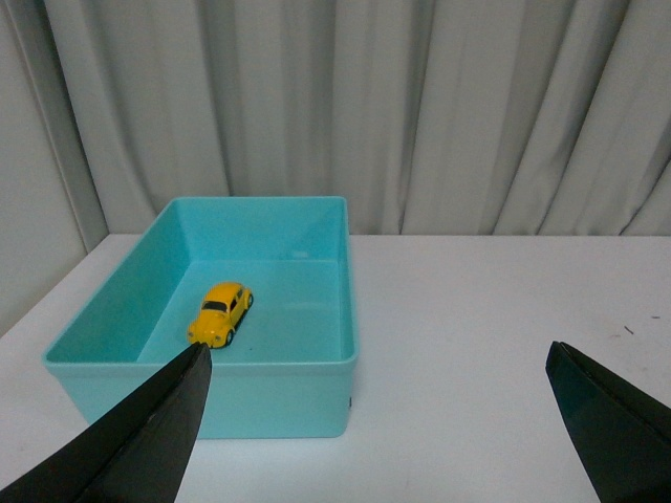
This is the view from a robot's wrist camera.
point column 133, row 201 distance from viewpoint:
62.8 centimeters
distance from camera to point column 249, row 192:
63.2 centimeters
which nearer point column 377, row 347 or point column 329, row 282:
Point column 377, row 347
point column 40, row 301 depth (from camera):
54.3 centimeters
